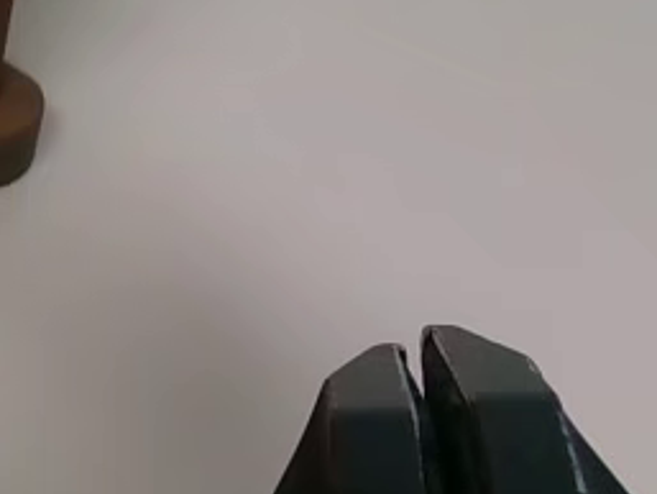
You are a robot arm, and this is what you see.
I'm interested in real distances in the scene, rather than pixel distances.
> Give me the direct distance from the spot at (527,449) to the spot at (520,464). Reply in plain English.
Around 2 mm, point to point.
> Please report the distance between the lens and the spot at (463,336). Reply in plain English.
It's about 88 mm away.
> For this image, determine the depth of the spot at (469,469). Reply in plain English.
It's 71 mm away.
